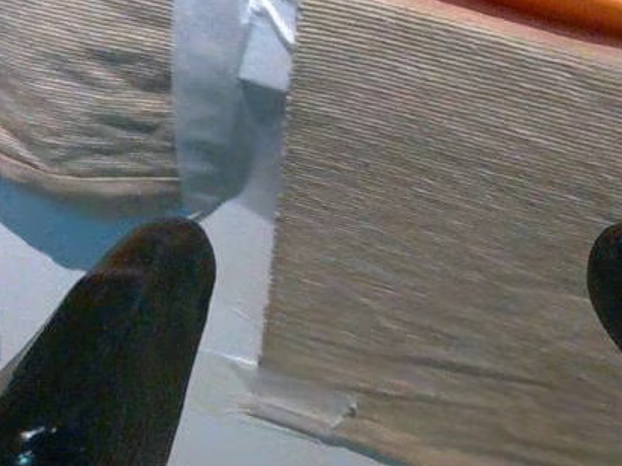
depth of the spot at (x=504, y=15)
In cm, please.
Roughly 17.8 centimeters from the viewpoint.

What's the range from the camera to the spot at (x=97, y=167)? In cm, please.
Its depth is about 22.2 centimeters.

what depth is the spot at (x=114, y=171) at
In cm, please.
Maybe 22.3 centimeters.

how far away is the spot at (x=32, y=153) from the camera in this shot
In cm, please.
It's 22.3 centimeters away.

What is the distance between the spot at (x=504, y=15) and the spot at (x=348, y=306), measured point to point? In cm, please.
Roughly 12.0 centimeters in a straight line.

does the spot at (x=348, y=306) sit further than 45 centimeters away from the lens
no

